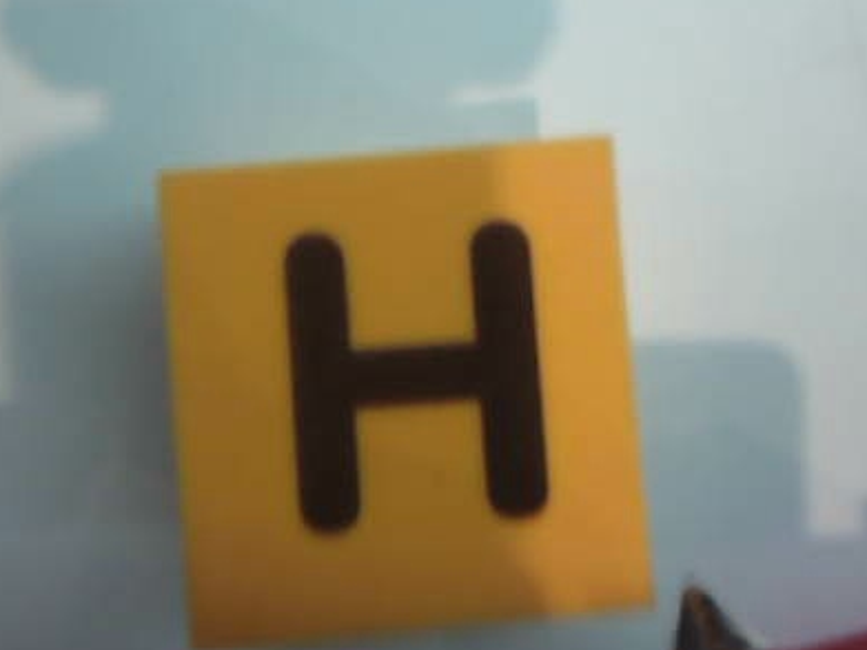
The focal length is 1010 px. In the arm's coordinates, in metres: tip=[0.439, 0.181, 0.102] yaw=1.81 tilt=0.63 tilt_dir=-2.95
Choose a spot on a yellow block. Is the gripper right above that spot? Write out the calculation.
Yellow block: pixel (353, 509)
Spot straight below the gripper: (299, 583)
Error right in the image ≈ 0.005 m
Error up in the image ≈ 0.008 m
Image right, in the arm's axes = (cos(yaw), sin(yaw)) = (cos(1.81), sin(1.81)) = (-0.237, 0.972)
Image up, in the arm's axes = (-sin(yaw), cos(yaw)) = (-0.972, -0.237)
Move = error right × image right + error up × image up = 0.005 × (-0.237, 0.972) + 0.008 × (-0.972, -0.237) = (-0.009, 0.003) m
Target = tip + move = (0.439, 0.181) + (-0.009, 0.003) = (0.430, 0.184) m
Length of the move = √((-0.009)² + 0.003²) = 0.009 m
Lined up (within 0.02 m)? 0.009 < 0.02, so yes
